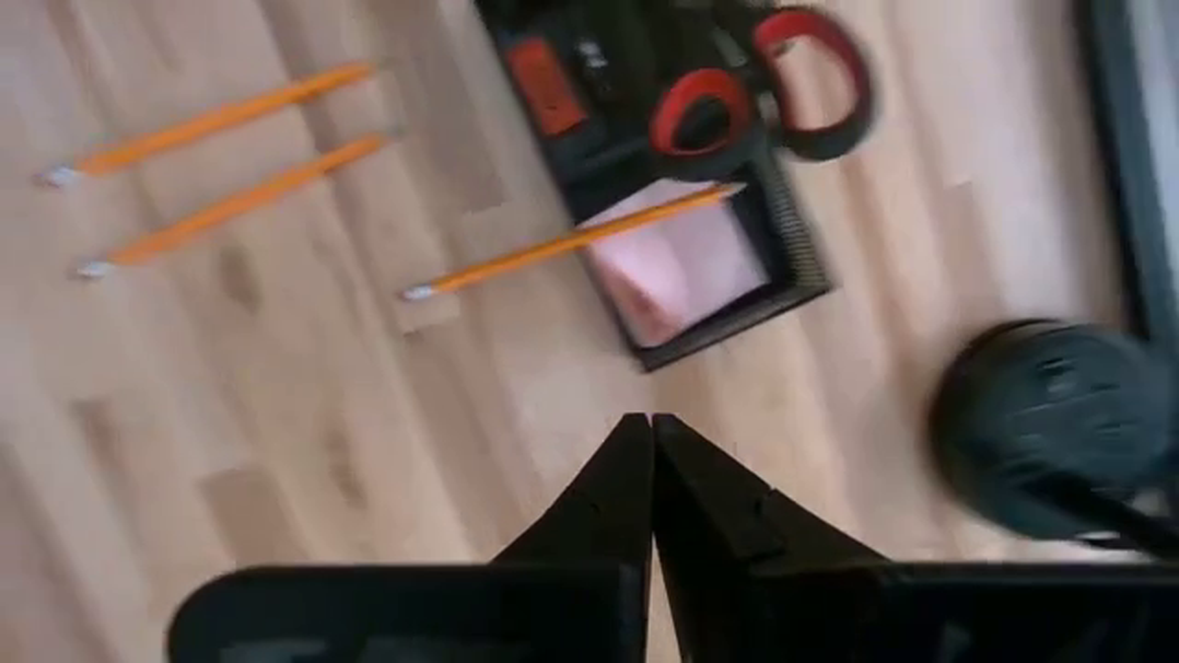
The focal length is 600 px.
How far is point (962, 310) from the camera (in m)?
0.344
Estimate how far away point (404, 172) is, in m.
0.315
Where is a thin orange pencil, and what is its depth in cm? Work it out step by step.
Pixel: (104, 162)
Edge pixels: (44, 183), (375, 64)
Span in pixels = √((375 - 44)² + (183 - 64)²) = 352 px
True span ≈ 18.1 cm
Depth = focal length · true span / span in pixels = 600 · 18.1 / 352 = 30.9 cm
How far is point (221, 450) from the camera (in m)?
0.332
